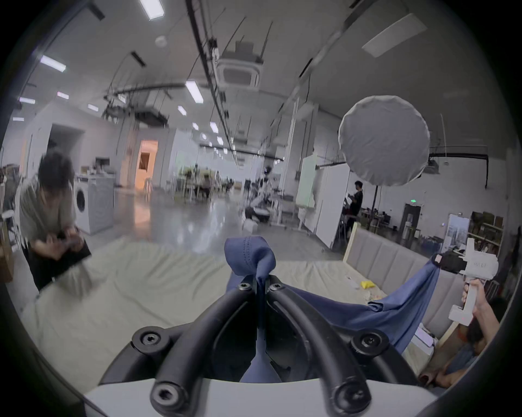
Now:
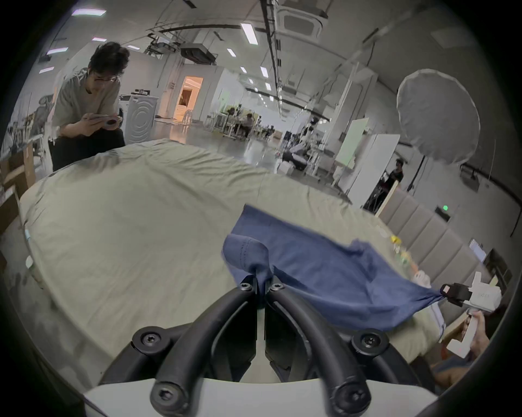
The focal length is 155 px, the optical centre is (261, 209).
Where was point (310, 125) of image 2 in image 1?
[264, 176]
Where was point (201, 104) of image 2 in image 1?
[159, 170]
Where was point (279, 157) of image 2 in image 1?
[242, 213]
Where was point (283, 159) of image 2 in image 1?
[246, 216]
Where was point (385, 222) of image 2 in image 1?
[354, 267]
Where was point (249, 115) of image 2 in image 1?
[206, 175]
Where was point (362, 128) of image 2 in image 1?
[313, 164]
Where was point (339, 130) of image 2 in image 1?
[293, 170]
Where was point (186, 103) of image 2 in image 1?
[145, 167]
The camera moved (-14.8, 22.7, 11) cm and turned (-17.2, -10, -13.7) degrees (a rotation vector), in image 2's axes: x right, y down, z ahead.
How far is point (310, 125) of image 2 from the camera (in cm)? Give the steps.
Same point in image 1: (264, 176)
Lens distortion: too large to triangulate
Depth by eye ≈ 355.5 cm
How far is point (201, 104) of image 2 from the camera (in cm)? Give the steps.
Same point in image 1: (159, 170)
Lens distortion: too large to triangulate
Depth by eye ≈ 559.1 cm
